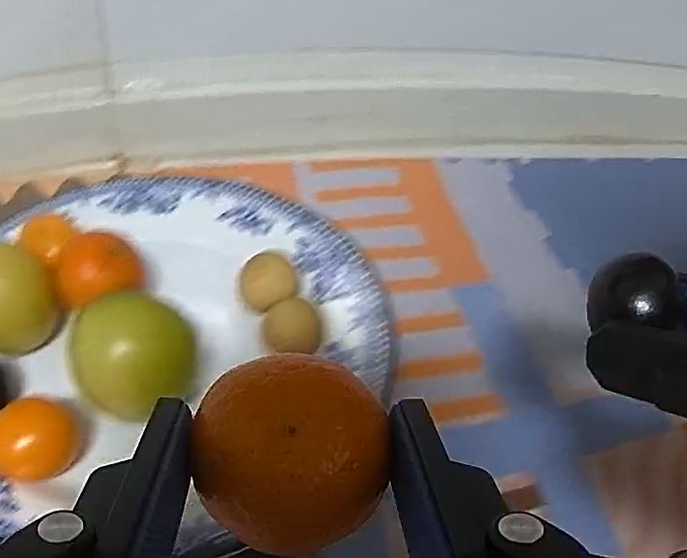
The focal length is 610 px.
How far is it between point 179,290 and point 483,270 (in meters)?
0.150

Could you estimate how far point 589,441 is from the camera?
0.229 metres

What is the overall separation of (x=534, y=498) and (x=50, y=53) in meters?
0.338

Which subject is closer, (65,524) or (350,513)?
(65,524)

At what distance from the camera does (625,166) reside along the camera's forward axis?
1.281ft

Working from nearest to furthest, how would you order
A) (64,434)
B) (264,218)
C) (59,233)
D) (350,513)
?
(350,513) < (64,434) < (59,233) < (264,218)

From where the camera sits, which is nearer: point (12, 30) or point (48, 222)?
point (48, 222)

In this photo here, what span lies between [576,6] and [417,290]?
0.780ft

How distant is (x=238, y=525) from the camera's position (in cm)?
10.6

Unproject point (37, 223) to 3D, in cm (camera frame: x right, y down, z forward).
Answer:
(-14.4, -2.6, 25.9)

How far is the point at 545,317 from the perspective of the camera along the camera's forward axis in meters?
0.281

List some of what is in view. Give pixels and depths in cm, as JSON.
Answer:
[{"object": "patterned orange-and-blue mat", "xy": [495, 232], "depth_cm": 32.5}, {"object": "blue-and-white plate", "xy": [356, 281], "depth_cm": 27.1}]

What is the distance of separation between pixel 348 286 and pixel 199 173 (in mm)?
122

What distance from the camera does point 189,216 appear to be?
0.303 metres

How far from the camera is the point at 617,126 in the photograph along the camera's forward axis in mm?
417

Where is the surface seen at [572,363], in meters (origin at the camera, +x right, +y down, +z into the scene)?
(0.104, 0.039, 0.260)

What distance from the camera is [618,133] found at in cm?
42.1

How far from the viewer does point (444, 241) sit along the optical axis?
0.317 metres
